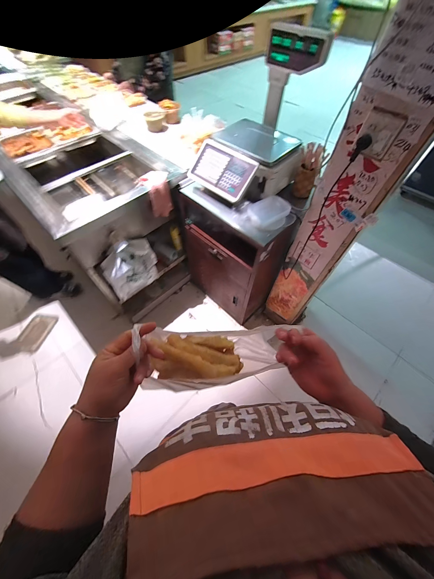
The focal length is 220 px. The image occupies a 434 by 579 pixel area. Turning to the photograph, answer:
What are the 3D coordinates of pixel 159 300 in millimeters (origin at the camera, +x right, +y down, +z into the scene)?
(-423, 79, 1609)

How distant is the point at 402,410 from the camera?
1.33 m

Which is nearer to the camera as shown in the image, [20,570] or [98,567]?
[98,567]

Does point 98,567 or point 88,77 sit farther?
point 88,77

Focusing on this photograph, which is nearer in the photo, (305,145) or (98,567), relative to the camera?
(98,567)

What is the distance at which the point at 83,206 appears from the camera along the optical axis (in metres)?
1.08

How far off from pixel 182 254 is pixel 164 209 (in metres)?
0.44

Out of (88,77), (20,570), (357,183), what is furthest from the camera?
(88,77)

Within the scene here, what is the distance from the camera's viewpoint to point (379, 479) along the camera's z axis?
19.3cm

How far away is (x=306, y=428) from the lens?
24.8cm

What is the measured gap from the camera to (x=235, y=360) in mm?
606

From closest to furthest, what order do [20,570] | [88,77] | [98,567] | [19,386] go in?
[98,567] < [20,570] < [19,386] < [88,77]

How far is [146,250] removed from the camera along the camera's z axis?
118.2 centimetres

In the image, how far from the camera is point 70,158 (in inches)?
53.23

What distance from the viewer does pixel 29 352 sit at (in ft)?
4.68

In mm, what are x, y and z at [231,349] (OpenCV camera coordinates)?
(45, 182, 656)

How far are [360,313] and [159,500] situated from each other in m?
2.21

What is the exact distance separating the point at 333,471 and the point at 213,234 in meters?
1.10

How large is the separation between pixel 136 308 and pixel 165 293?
230 millimetres

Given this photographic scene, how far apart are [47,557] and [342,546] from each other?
29.6cm

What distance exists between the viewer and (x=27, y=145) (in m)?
1.28

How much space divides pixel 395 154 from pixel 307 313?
1241mm

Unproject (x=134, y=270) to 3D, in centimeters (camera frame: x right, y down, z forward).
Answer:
(-44.0, -10.1, 115.5)
